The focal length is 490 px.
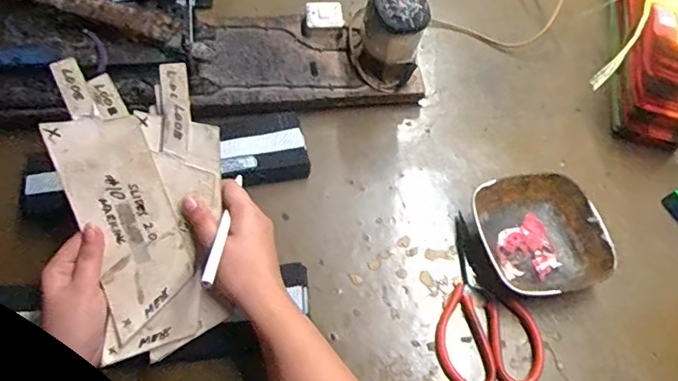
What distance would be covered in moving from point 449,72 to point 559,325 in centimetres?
35.0

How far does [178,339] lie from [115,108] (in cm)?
21.7

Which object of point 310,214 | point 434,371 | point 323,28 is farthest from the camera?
point 323,28

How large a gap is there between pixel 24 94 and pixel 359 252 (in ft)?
1.41

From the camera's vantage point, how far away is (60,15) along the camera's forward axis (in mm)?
589

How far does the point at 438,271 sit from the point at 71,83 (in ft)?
1.28

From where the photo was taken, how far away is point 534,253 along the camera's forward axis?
1.712ft

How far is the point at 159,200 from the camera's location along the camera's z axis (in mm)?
437

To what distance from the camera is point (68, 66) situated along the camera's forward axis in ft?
1.38

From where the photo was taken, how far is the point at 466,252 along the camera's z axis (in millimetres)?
527

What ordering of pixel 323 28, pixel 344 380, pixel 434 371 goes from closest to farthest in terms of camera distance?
pixel 344 380 < pixel 434 371 < pixel 323 28

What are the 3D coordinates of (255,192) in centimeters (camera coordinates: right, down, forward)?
(-9.3, 0.2, 54.8)

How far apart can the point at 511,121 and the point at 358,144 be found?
204mm

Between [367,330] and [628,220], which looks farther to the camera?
[628,220]

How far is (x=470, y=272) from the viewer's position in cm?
51.5

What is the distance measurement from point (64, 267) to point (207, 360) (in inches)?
5.80

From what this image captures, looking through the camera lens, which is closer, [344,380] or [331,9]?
[344,380]

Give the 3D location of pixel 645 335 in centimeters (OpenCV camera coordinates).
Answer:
(31.1, 14.7, 50.2)

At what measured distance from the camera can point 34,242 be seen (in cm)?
53.4

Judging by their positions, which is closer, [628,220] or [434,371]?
[434,371]

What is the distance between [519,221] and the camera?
1.795ft

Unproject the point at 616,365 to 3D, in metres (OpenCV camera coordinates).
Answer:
(0.272, 0.171, 0.483)

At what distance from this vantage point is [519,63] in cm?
68.1
